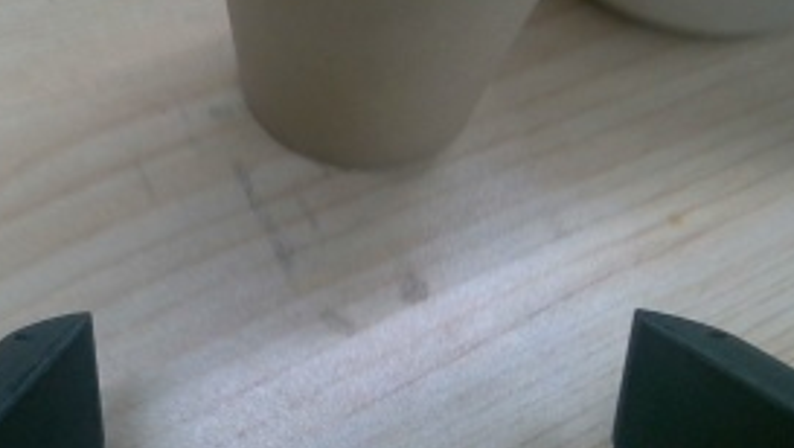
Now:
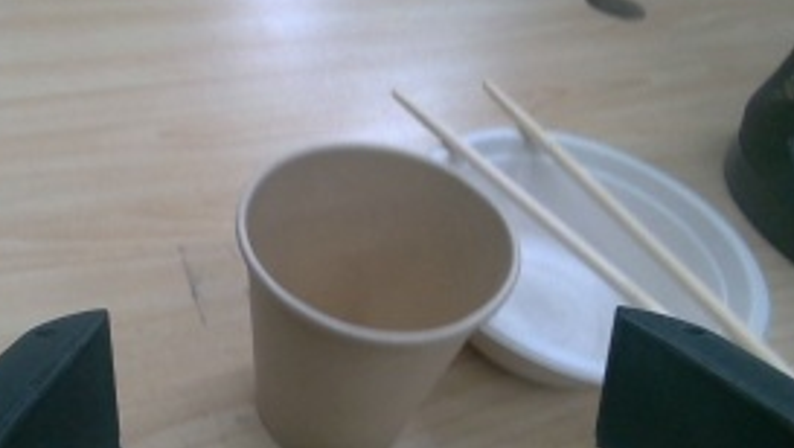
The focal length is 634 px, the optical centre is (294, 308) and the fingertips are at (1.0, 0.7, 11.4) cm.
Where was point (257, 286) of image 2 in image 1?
out of view
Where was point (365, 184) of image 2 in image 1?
out of view
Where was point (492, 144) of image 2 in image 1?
out of view
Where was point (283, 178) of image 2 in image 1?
out of view
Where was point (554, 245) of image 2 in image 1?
out of view
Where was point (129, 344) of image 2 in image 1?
[38, 20]
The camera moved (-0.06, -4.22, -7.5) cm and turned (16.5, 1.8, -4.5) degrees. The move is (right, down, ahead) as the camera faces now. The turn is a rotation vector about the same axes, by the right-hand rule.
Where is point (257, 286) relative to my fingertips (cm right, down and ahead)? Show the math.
Match in image 1: out of view, so can't triangulate
Estimated depth ~ 15.4 cm
Right of the camera = (x - centre x) * depth / focal length = (257 - 294) * 15.4 / 634 = -0.9 cm
Down from the camera = (y - centre y) * depth / focal length = (286 - 308) * 15.4 / 634 = -0.5 cm
From the fingertips = (right, down, depth) - fingertips = (-0.9, -0.5, 15.4) - (1.0, 0.7, 11.4) = (-1.9, -1.2, 4.0) cm
Would closing now pinch that exact spot? no
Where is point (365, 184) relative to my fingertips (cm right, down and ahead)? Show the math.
Match in image 1: out of view, so can't triangulate
Estimated depth ~ 19.6 cm
Right of the camera = (x - centre x) * depth / focal length = (365 - 294) * 19.6 / 634 = 2.2 cm
Down from the camera = (y - centre y) * depth / focal length = (184 - 308) * 19.6 / 634 = -3.8 cm
From the fingertips = (right, down, depth) - fingertips = (2.2, -3.8, 19.6) - (1.0, 0.7, 11.4) = (1.2, -4.5, 8.2) cm
Would closing now pinch that exact spot? no
